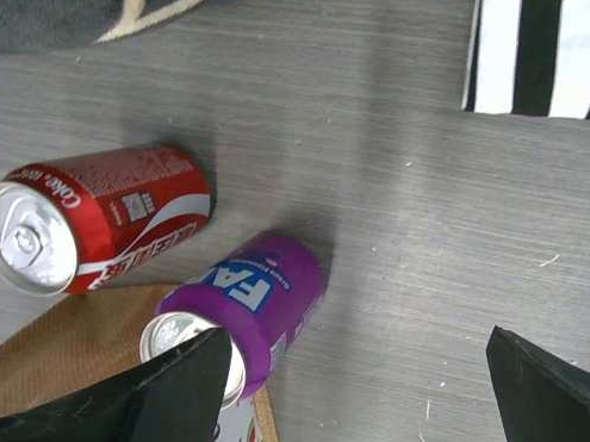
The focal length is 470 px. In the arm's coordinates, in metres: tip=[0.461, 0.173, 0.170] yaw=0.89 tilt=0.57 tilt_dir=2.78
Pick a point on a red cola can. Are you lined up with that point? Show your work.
Red cola can: pixel (78, 221)
Spot straight below the gripper: (409, 230)
Gap right in the image ≈ -0.137 m
Gap up in the image ≈ 0.024 m
Image right, in the arm's axes = (cos(yaw), sin(yaw)) = (cos(0.89), sin(0.89)) = (0.629, 0.777)
Image up, in the arm's axes = (-sin(yaw), cos(yaw)) = (-0.777, 0.629)
Move = gap right × image right + gap up × image up = -0.137 × (0.629, 0.777) + 0.024 × (-0.777, 0.629) = (-0.105, -0.091) m
Goal = tip + move = (0.461, 0.173) + (-0.105, -0.091) = (0.356, 0.082) m
Length of the move = √((-0.105)² + (-0.091)²) = 0.139 m
Lined up (within 0.02 m)? 0.139 ≥ 0.02, so no
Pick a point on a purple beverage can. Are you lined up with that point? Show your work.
Purple beverage can: pixel (260, 293)
Spot straight below the gripper: (409, 230)
Gap right in the image ≈ -0.066 m
Gap up in the image ≈ -0.016 m
Image right, in the arm's axes = (cos(yaw), sin(yaw)) = (cos(0.89), sin(0.89)) = (0.629, 0.777)
Image up, in the arm's axes = (-sin(yaw), cos(yaw)) = (-0.777, 0.629)
Move = gap right × image right + gap up × image up = -0.066 × (0.629, 0.777) + (-0.016) × (-0.777, 0.629) = (-0.029, -0.061) m
Goal = tip + move = (0.461, 0.173) + (-0.029, -0.061) = (0.432, 0.112) m
Length of the move = √((-0.029)² + (-0.061)²) = 0.068 m
Lined up (within 0.02 m)? 0.068 ≥ 0.02, so no
